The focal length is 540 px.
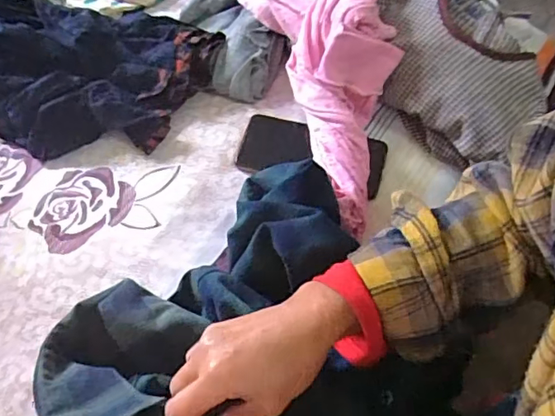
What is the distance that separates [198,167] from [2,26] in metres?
0.348

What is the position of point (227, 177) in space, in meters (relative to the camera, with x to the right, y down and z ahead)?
(-0.058, -0.036, 0.625)

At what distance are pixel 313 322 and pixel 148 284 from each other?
0.247m

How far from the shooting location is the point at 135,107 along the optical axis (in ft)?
2.150

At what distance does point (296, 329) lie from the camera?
36.1cm

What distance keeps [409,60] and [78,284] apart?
435mm

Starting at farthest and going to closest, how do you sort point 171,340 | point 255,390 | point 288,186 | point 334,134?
point 334,134 > point 288,186 > point 171,340 > point 255,390

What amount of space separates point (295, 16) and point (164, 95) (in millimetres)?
195

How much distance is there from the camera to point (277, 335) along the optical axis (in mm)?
360

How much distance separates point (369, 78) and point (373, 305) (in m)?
0.339

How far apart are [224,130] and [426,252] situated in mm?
360

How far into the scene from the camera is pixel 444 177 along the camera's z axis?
2.045 ft

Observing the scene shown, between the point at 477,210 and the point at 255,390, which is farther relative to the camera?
the point at 477,210

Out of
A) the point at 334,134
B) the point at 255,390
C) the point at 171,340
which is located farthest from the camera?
the point at 334,134

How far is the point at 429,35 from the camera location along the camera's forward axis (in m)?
0.606

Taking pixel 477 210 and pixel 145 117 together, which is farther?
pixel 145 117

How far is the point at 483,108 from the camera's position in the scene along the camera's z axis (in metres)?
0.579

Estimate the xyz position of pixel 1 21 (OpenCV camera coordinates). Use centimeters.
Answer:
(-37.5, -25.4, 72.7)

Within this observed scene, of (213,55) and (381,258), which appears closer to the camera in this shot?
(381,258)

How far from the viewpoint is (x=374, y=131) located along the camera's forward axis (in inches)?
25.57

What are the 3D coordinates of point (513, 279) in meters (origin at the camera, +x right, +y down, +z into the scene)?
(0.165, 0.050, 0.376)

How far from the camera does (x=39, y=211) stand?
2.054 ft

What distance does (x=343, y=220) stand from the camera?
553 millimetres
